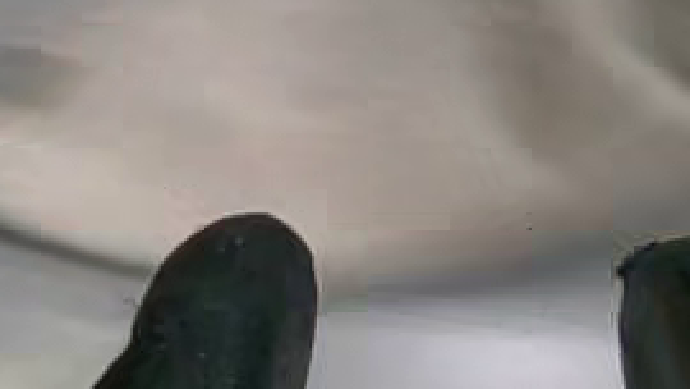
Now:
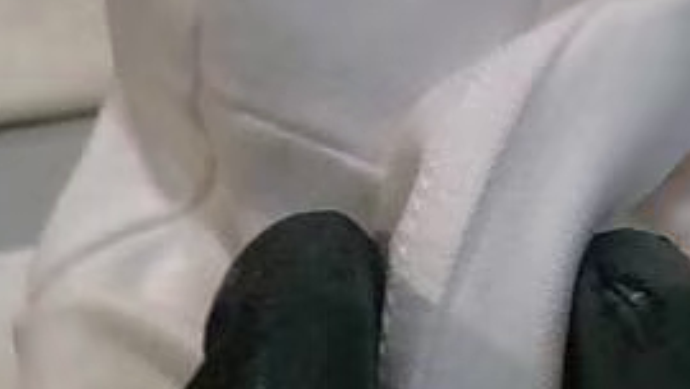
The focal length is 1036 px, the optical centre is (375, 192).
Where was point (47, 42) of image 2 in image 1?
[196, 215]
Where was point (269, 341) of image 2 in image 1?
on the gripper
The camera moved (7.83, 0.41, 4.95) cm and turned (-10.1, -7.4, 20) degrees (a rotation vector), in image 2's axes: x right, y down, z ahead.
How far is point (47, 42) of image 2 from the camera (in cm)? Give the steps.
Same point in image 1: (196, 215)
Lens distortion: small
Corrected for the turn = (196, 215) rotated by (10.1, 7.4, -20) degrees = (315, 72)
Shift in x = 315 - 47 = 268 px
Pixels from centre = 315 - 375 = -60 px
Depth = (focal length * move right - pixels from centre * move ahead) / shift = (1036 * 7.83 - (-60) * 4.95) / 268 = (8111.88 - (-297)) / 268 = 8408.88 / 268 = 31.4 cm
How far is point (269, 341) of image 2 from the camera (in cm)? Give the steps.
Same point in image 1: it moves with the camera, so can't triangulate
Depth by eye ~ 6.9 cm
